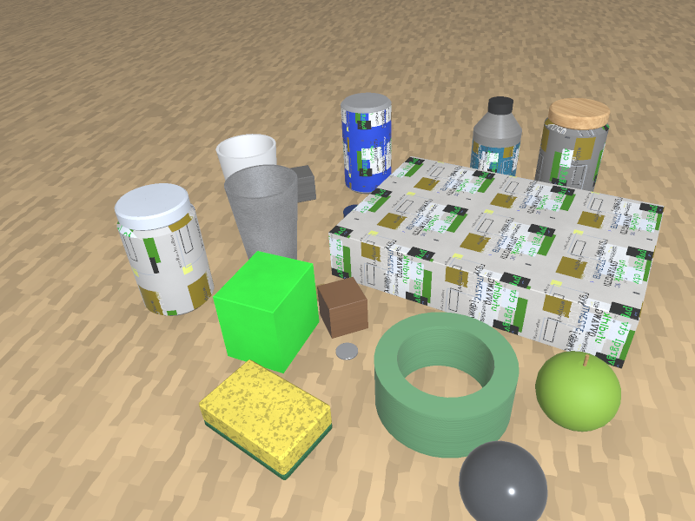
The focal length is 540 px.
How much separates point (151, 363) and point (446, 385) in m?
0.272

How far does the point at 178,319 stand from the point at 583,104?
0.507m

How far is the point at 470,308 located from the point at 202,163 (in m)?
0.519

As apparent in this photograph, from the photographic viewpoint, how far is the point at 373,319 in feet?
1.763

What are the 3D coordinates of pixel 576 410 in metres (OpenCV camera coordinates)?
(0.167, 0.109, 0.392)

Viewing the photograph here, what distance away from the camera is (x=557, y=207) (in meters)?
0.583

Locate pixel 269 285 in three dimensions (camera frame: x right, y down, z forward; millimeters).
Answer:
(-68, 22, 471)

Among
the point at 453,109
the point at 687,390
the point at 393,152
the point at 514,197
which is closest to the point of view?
the point at 687,390

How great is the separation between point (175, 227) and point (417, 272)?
0.773 feet

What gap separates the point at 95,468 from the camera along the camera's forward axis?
416 mm

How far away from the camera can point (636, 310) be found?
445 millimetres

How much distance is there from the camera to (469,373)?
47.3 centimetres

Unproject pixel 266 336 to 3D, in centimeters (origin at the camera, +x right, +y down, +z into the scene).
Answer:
(-7.0, 6.5, 46.4)

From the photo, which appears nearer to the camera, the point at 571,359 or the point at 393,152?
the point at 571,359

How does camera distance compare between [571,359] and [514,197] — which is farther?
[514,197]

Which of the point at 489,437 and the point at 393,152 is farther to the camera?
the point at 393,152

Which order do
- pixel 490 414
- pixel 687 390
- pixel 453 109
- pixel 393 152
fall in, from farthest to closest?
1. pixel 453 109
2. pixel 393 152
3. pixel 687 390
4. pixel 490 414

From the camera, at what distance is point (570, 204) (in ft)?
1.922

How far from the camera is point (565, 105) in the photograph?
0.615m

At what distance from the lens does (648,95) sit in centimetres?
99.6

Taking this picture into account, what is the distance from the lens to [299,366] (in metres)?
0.492

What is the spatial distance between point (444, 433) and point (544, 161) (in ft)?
1.252

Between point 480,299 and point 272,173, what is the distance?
0.263 meters
